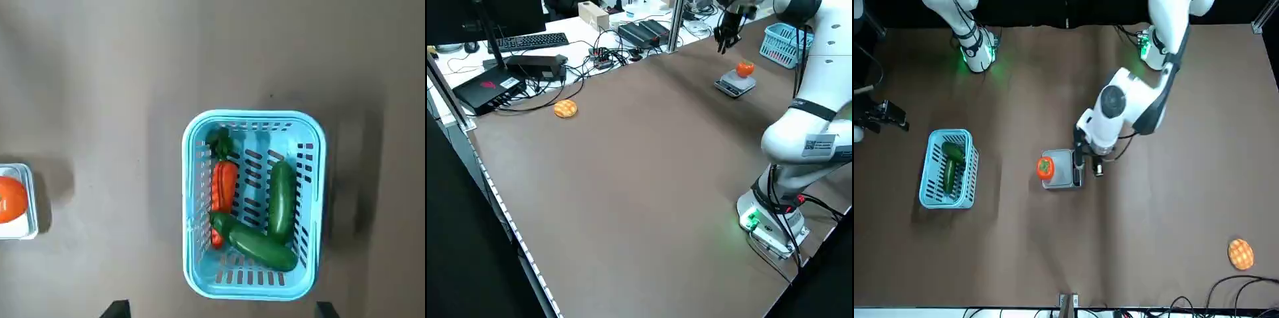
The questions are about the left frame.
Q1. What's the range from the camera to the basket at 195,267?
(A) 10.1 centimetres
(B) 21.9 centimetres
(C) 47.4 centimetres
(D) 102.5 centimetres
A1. C

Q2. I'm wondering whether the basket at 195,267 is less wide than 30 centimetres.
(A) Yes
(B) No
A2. A

